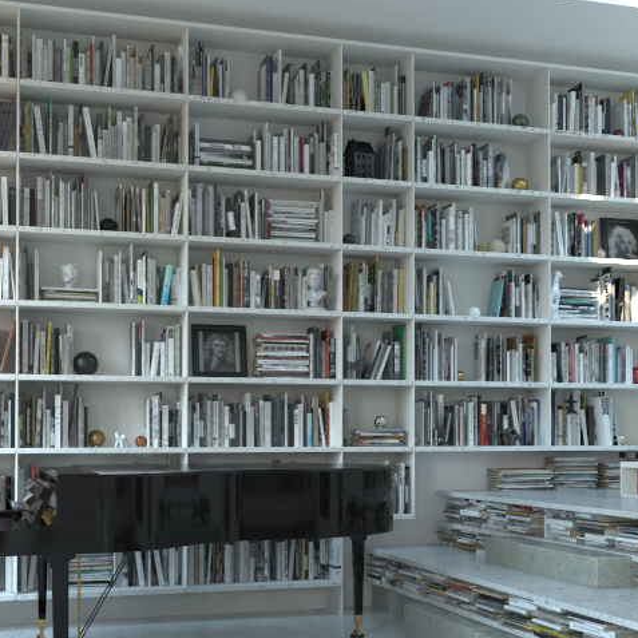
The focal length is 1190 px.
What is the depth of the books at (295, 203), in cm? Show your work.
Edge pixels: (268, 203), (318, 205)
Physical size: about 27.8 cm
Apparent size = sqrt((318 - 268)^2 + (205 - 203)^2) = 50 px
Depth = focal length * physical size / apparent size = 1190 * 27.8 / 50 = 661.6 cm
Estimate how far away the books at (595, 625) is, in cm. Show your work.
Edge pixels: (569, 623), (615, 626)
Physical size: about 16.6 cm
Apparent size = sqrt((615 - 569)^2 + (626 - 623)^2) = 46 px
Depth = focal length * physical size / apparent size = 1190 * 16.6 / 46 = 429.4 cm
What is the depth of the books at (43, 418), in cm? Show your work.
Edge pixels: (43, 388), (43, 448)
Physical size: about 31.0 cm
Apparent size = 448 - 388 = 60 px
Depth = focal length * physical size / apparent size = 1190 * 31.0 / 60 = 614.8 cm
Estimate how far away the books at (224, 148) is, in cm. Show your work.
Edge pixels: (198, 147), (251, 148)
Physical size: about 28.7 cm
Apparent size = sqrt((251 - 198)^2 + (148 - 147)^2) = 53 px
Depth = focal length * physical size / apparent size = 1190 * 28.7 / 53 = 644.4 cm
